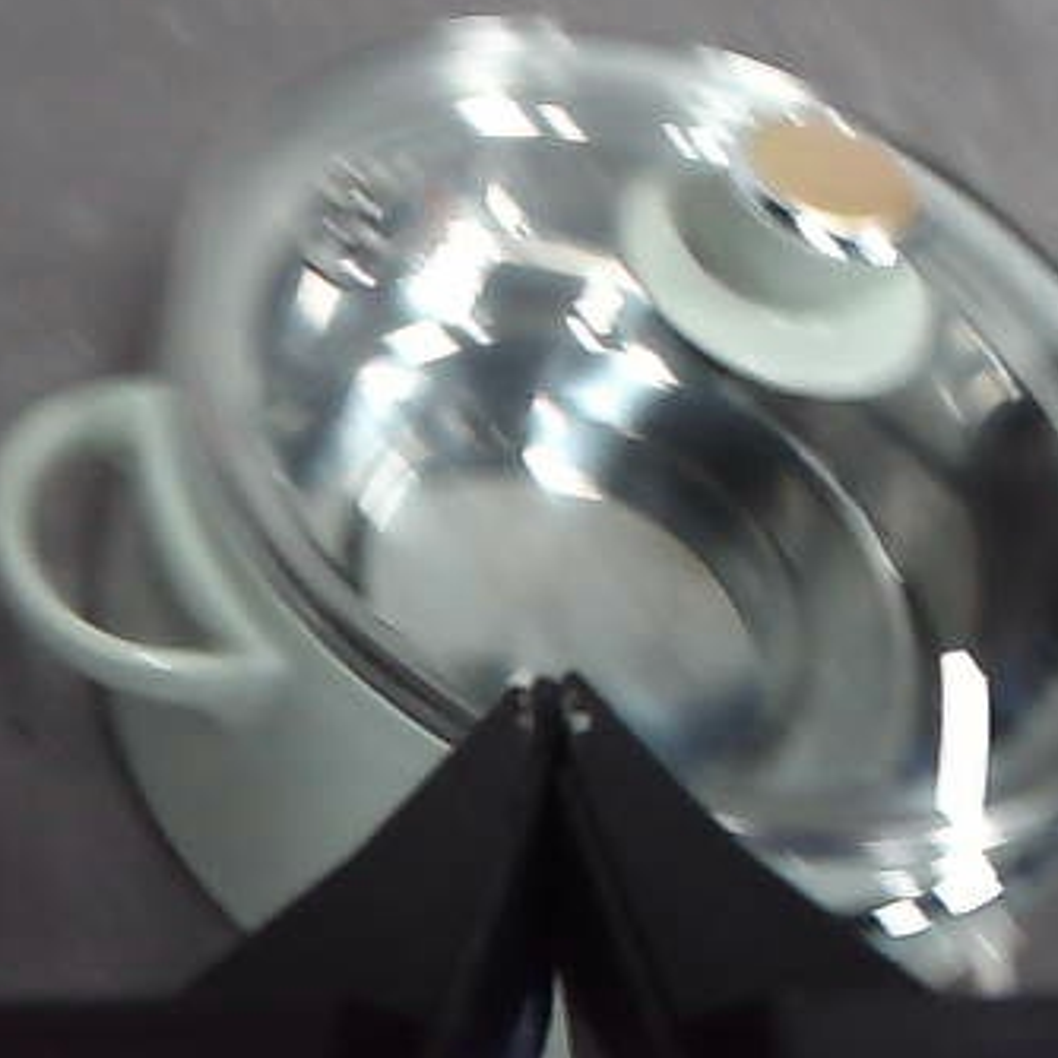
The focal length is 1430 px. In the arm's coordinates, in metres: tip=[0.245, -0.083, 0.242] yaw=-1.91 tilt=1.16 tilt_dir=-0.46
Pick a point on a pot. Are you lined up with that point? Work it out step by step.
Pot: at (245, 752)
Where the gripper would land, going straight down: below the image
Gap right in the image ≈ -0.022 m
Gap up in the image ≈ 0.081 m
Image right, in the arm's axes = (cos(yaw), sin(yaw)) = (cos(-1.91), sin(-1.91)) = (-0.333, -0.943)
Image up, in the arm's axes = (-sin(yaw), cos(yaw)) = (0.943, -0.333)
Move = gap right × image right + gap up × image up = -0.022 × (-0.333, -0.943) + 0.081 × (0.943, -0.333) = (0.084, -0.006) m
Target = tip + move = (0.245, -0.083) + (0.084, -0.006) = (0.329, -0.089) m
Distance to move = √(0.084² + (-0.006)²) = 0.084 m
Lined up (within 0.02 m)? 0.084 ≥ 0.02, so no
